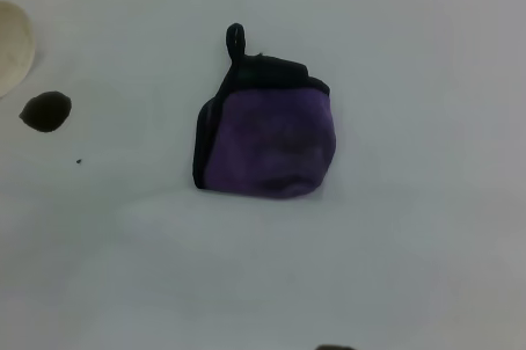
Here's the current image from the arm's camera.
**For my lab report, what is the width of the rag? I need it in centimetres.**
11.5 cm.

